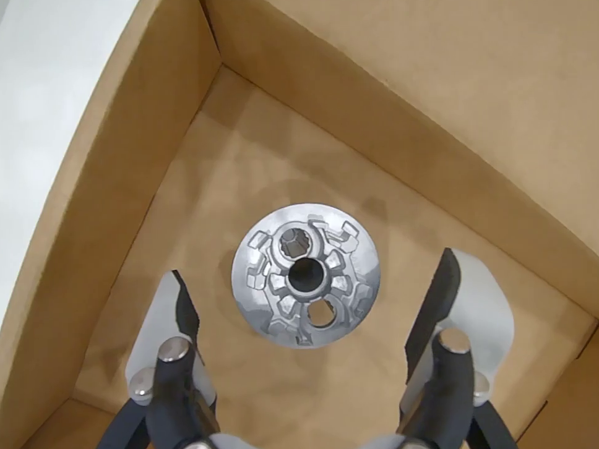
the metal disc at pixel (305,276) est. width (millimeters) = 55
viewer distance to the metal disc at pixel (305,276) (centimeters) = 11.2
